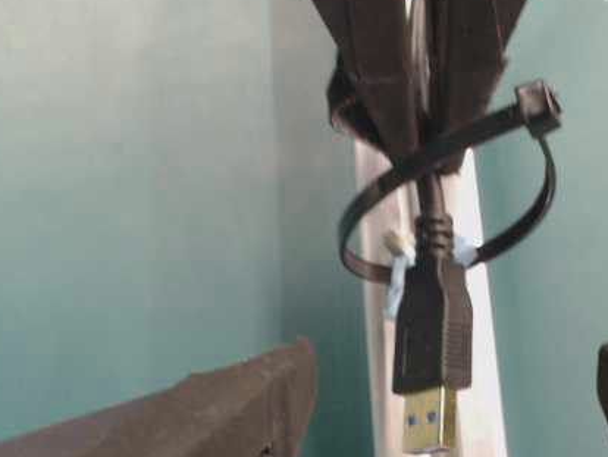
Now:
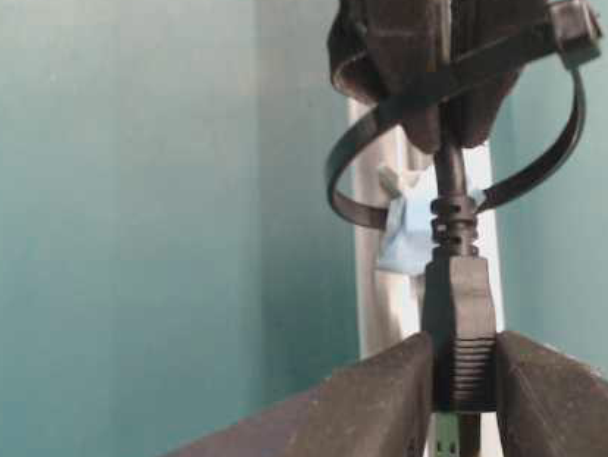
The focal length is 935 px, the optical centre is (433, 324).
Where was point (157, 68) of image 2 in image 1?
[188, 152]
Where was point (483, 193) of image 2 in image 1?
[476, 249]
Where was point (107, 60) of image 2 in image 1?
[145, 147]
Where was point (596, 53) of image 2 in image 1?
[557, 124]
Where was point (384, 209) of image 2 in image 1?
[389, 267]
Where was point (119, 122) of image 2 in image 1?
[155, 200]
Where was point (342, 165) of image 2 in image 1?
[352, 224]
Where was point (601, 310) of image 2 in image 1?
[586, 355]
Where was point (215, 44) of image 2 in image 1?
[238, 131]
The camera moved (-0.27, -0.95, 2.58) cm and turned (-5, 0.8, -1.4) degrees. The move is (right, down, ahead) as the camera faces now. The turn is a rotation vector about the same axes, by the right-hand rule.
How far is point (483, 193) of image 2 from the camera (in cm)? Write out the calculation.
In image 1: (476, 249)
Lens distortion: small
Without the rotation = (476, 249) rotated by (5, -0.8, 1.4) degrees = (466, 167)
Disparity in y = 167 − 193 = -26 px
Pixels from centre = 167 − 324 = -157 px
Depth = (focal length × move down − pixels from centre × move ahead) ÷ disparity = (935 × (-0.95) − (-157) × 2.58) ÷ (-26) = (-888.25 − (-405.06)) ÷ (-26) = -483.19 ÷ (-26) = 18.6 cm
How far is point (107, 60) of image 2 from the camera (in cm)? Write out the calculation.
In image 1: (145, 147)
Lens distortion: small
Without the rotation = (145, 147) rotated by (5, -0.8, 1.4) degrees = (130, 52)
Disparity in x = 130 − 107 = 23 px
Pixels from centre = 130 − 433 = -303 px
Depth = (focal length × move right − pixels from centre × move ahead) ÷ disparity = (935 × (-0.27) − (-303) × 2.58) ÷ 23 = (-252.45 − (-781.74)) ÷ 23 = 529.29 ÷ 23 = 23.0 cm
